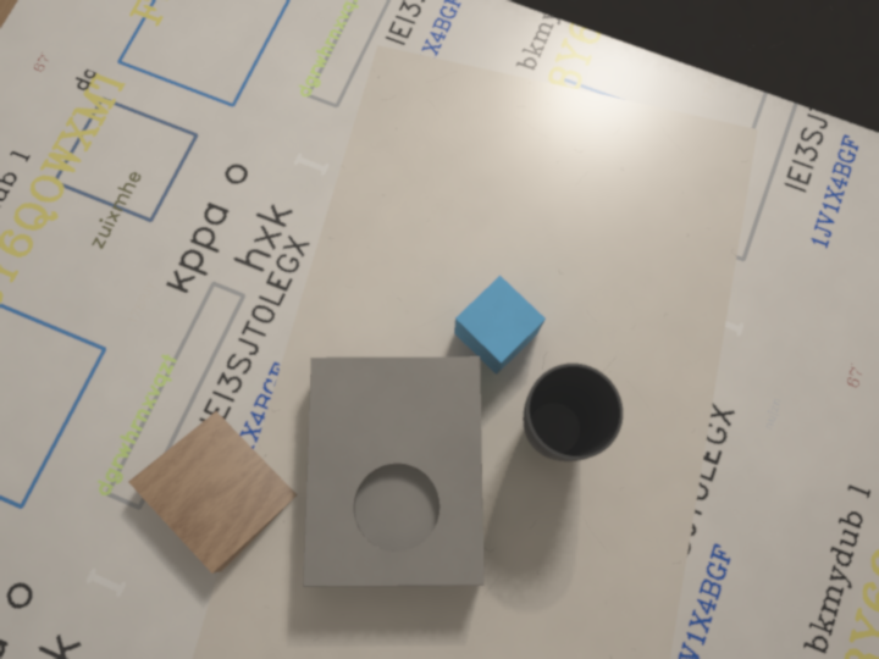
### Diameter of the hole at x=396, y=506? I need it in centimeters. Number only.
5

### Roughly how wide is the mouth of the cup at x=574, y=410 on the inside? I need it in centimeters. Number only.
5

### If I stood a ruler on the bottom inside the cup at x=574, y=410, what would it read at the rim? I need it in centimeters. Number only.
8

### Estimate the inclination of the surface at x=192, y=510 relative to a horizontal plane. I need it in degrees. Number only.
18

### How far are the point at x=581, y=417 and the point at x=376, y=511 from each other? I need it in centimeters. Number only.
14

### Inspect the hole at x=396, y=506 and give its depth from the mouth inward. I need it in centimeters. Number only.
1

